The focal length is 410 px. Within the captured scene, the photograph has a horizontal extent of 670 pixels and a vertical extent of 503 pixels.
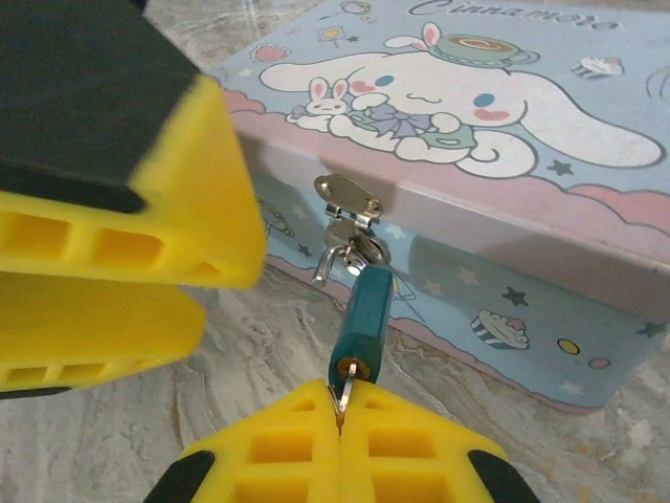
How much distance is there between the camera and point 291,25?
18.7cm

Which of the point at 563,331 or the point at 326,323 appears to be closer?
the point at 563,331

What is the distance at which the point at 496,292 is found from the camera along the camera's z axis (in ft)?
0.352

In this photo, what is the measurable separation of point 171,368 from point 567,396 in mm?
140

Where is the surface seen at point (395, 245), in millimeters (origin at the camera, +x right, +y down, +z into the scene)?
(17, -2, 120)

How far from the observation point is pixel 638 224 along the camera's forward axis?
80 mm

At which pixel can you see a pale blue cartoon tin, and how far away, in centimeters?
(503, 157), 9.9 centimeters

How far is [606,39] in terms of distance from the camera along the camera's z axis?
0.132 meters

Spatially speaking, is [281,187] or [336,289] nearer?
[281,187]

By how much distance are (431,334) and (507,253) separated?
60 millimetres

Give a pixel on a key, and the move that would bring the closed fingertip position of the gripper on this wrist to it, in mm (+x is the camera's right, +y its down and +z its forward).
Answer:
(349, 387), offset (2, -6, -6)

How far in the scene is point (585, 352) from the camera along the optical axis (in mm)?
103

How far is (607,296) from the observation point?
3.30 inches

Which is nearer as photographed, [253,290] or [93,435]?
[93,435]

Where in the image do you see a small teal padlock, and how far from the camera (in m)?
[365,315], 0.099 m

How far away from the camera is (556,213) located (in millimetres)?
85

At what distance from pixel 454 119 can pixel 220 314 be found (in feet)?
0.394

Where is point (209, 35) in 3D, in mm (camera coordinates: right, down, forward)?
(-130, -220, 414)

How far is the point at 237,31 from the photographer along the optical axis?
1.350 ft
